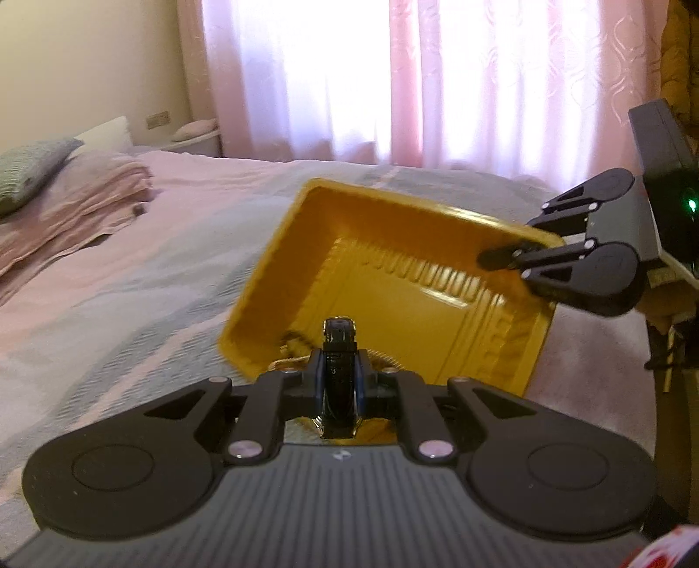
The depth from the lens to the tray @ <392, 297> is 0.304 m.
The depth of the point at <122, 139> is 1.345 m.
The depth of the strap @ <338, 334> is 0.133 m.
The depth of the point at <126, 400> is 0.257 m.
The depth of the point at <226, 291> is 0.405 m.
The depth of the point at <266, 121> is 1.490 m.
